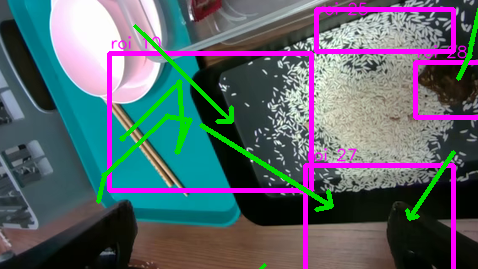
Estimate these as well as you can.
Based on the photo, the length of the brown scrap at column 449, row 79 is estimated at 4.3 centimeters.
